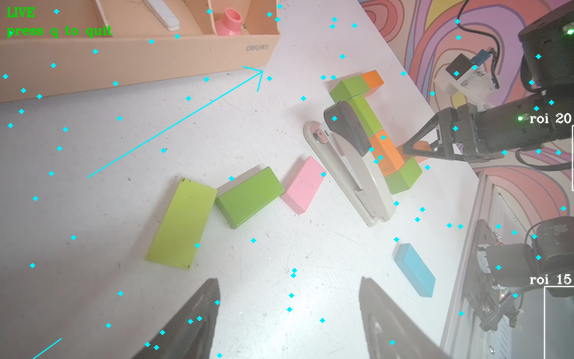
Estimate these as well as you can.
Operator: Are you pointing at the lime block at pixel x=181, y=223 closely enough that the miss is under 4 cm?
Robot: No.
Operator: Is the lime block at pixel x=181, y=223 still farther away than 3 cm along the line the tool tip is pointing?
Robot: Yes.
